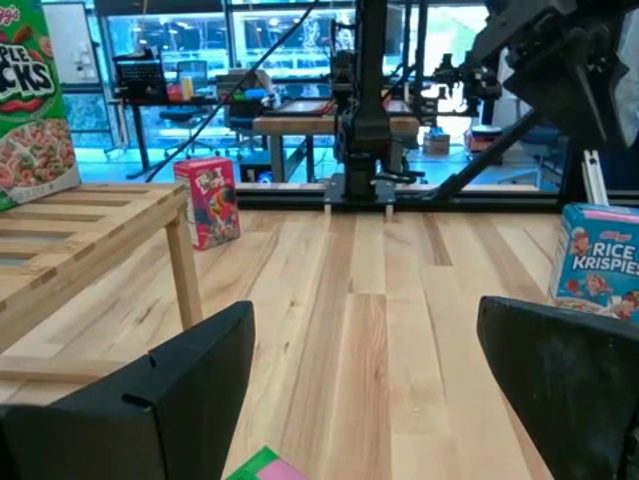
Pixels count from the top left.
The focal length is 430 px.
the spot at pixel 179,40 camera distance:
4.19 meters
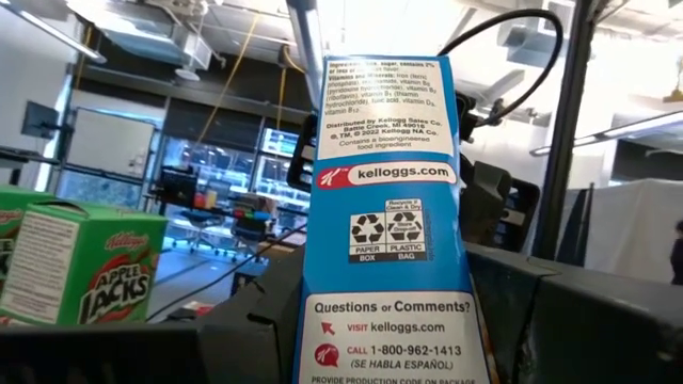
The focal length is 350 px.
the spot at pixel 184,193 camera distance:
4.09 meters
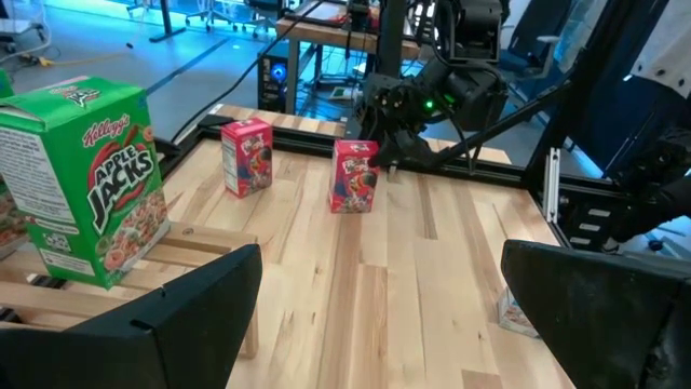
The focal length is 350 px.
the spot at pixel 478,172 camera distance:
0.81 meters
